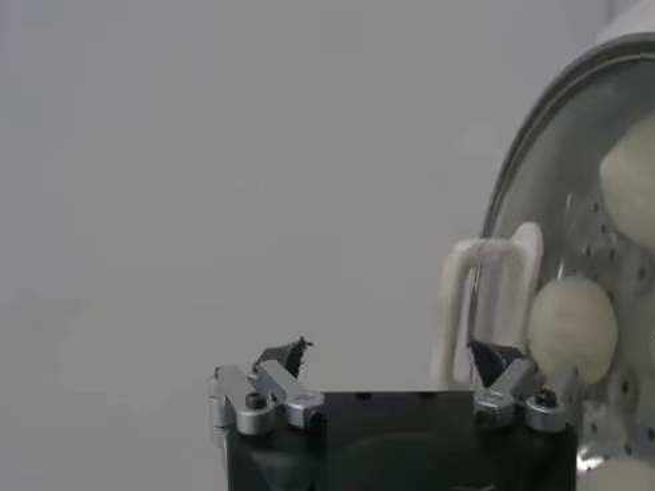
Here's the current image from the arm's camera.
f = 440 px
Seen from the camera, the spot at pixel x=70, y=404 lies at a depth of 0.536 meters.
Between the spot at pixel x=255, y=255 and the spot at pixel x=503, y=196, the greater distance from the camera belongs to the spot at pixel x=255, y=255.
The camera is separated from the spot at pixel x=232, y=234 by 0.552 meters.
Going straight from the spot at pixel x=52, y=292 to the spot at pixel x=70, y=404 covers 0.133 meters.
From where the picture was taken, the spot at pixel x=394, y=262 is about 0.550 meters away.
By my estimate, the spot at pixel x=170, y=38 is 0.565 meters from the camera.
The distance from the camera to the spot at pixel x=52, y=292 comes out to 0.550 meters.
